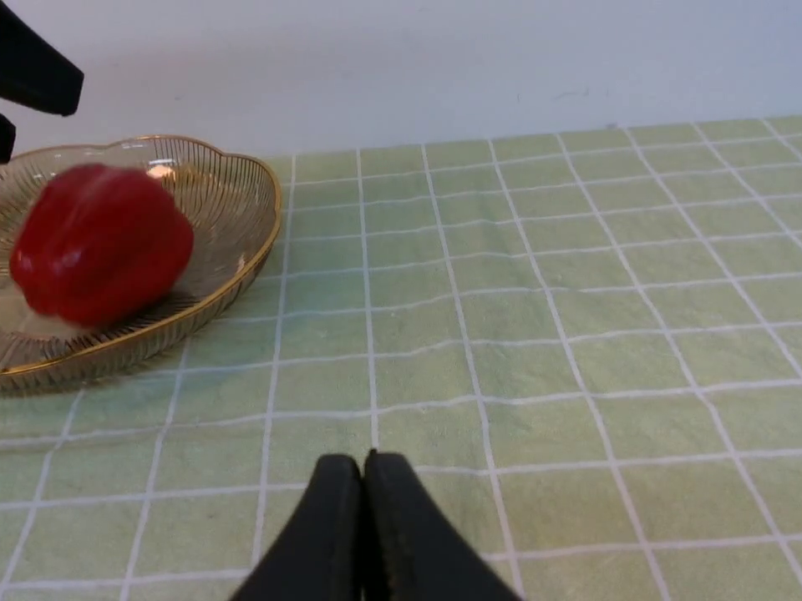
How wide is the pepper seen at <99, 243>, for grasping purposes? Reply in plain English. Somewhere near 9.2 cm.
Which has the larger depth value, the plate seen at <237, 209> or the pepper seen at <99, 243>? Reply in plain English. The plate is the farther one.
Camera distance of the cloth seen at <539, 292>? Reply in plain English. About 40.9 cm.
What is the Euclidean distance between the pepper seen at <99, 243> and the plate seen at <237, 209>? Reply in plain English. Roughly 11.8 cm in a straight line.
